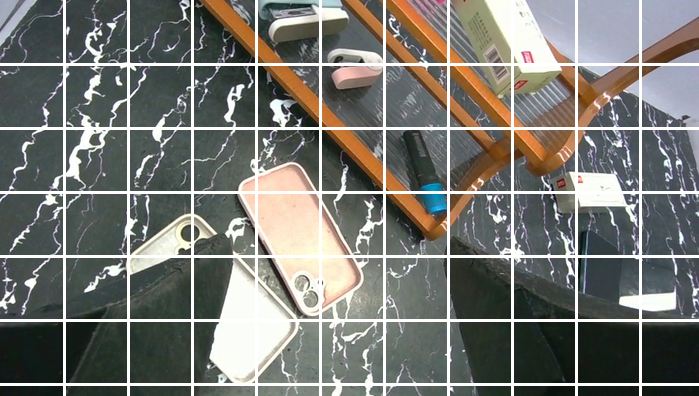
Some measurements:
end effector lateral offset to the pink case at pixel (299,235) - left 4.2 centimeters
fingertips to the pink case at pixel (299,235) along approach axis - 12.4 centimeters
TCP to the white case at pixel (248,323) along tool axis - 4.0 centimeters
